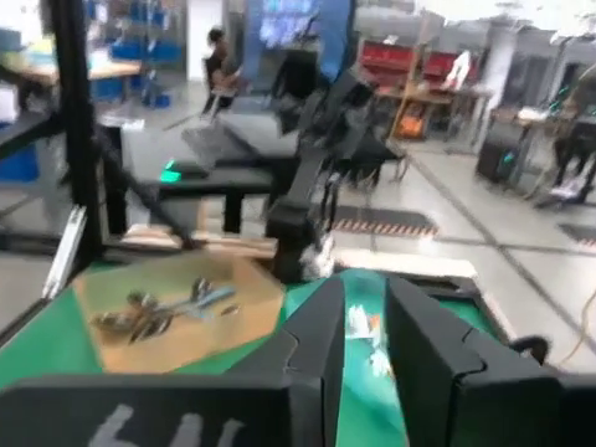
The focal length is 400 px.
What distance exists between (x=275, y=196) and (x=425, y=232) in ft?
7.596

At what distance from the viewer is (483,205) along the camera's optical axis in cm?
390.1

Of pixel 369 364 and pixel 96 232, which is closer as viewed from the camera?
pixel 369 364

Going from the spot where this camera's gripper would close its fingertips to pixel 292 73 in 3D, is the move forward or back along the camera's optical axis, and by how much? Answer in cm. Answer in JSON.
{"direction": "forward", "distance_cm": 47.1}

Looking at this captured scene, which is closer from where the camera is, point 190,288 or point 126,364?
point 126,364

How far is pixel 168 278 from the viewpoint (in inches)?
26.67

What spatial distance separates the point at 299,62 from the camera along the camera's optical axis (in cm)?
57.2

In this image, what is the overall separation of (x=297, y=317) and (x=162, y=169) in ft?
3.502

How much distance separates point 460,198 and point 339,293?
168.52 inches

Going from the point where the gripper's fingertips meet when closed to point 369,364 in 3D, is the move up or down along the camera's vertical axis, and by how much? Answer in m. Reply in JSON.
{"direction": "down", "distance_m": 0.168}

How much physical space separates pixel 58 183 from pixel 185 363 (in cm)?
201.8

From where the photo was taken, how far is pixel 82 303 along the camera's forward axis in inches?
22.77

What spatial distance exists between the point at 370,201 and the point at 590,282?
5.897ft

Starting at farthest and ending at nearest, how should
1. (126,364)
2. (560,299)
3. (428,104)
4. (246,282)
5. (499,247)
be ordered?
(428,104)
(499,247)
(560,299)
(246,282)
(126,364)

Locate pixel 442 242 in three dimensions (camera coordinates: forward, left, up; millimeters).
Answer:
(3028, -1117, -149)

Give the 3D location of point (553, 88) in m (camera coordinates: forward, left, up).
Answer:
(4.598, -3.063, 1.619)

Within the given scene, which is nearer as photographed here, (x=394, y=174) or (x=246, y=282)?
(x=246, y=282)

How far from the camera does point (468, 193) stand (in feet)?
13.724

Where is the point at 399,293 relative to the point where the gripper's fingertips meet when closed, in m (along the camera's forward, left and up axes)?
(-0.018, -0.005, 0.003)

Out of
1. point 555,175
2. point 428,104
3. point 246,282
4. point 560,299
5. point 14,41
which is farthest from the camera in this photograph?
point 428,104

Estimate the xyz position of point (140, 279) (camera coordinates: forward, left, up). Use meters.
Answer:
(0.652, 0.248, -0.090)

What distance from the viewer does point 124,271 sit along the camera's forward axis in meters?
0.634

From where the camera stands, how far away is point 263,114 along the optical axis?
1.524 m

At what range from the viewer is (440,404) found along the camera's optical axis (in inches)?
2.61

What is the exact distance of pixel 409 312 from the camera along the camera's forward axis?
0.081 m

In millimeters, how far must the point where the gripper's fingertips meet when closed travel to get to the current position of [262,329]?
521

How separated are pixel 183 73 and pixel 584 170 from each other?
471.7 cm
